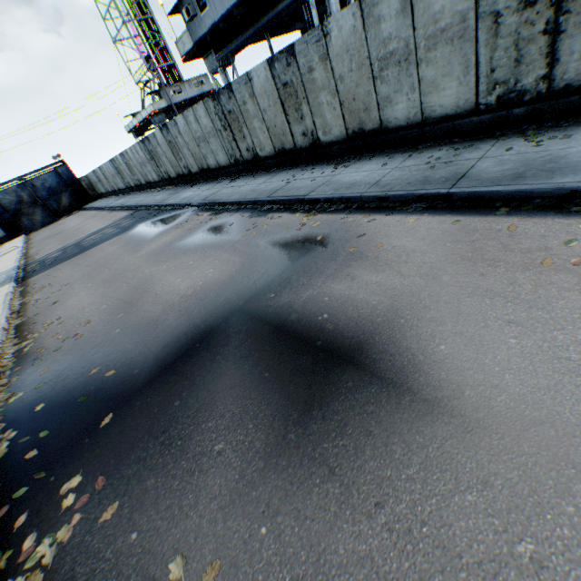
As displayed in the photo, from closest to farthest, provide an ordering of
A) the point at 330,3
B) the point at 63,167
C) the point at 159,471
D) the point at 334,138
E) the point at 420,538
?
the point at 420,538 → the point at 159,471 → the point at 334,138 → the point at 330,3 → the point at 63,167

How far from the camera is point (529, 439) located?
2039mm

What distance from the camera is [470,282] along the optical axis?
3438 millimetres

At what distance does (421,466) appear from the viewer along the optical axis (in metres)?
2.14

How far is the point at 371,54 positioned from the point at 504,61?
3.02m

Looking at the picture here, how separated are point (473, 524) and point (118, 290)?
8292 millimetres

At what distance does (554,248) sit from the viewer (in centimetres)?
340

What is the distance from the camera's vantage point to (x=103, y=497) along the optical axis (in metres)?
2.87

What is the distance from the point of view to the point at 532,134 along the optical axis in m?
5.66

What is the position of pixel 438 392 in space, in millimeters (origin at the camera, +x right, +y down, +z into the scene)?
(1286, 891, 2533)

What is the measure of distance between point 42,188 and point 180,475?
51.0 meters

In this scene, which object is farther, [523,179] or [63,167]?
[63,167]

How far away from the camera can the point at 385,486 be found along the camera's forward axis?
212 cm

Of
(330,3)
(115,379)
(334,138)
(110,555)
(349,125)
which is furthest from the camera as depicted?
(330,3)

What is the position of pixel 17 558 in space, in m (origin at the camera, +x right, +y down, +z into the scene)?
(-2.52, 2.48, 2.68)

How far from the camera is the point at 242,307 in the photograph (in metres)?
4.81

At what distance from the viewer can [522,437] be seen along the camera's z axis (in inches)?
81.4

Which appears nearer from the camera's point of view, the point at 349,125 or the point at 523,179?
the point at 523,179

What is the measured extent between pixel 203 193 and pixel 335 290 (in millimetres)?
11785

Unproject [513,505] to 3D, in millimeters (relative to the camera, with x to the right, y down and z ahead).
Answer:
(1387, 1336, 1808)

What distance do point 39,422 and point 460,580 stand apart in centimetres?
532

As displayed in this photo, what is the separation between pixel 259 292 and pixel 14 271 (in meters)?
17.5

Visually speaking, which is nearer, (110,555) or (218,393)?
(110,555)
